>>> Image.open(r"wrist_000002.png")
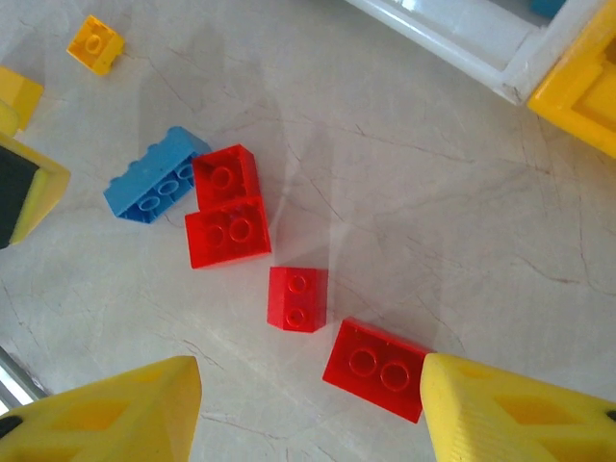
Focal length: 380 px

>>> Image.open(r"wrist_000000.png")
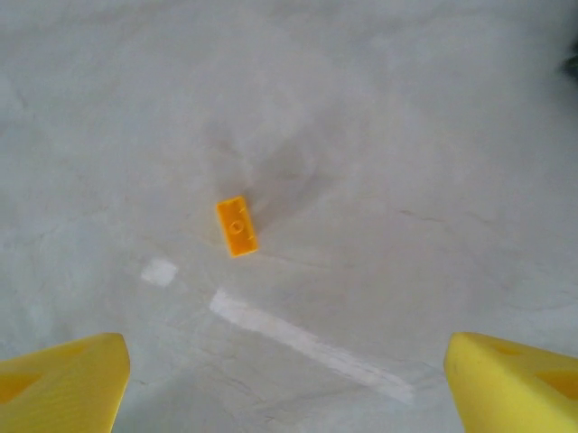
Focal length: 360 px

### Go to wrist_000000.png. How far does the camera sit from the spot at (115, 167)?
Seen from the camera, the spot at (115, 167) lies at a depth of 0.202 m.

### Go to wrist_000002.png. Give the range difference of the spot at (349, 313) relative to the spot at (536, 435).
The offset in depth of the spot at (349, 313) relative to the spot at (536, 435) is 0.150 m.

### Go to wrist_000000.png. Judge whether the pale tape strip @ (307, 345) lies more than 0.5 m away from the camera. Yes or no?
No.

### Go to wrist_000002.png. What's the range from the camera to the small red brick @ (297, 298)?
The estimated depth of the small red brick @ (297, 298) from the camera is 0.186 m.

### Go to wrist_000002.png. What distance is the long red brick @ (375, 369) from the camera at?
The scene depth at the long red brick @ (375, 369) is 0.180 m.

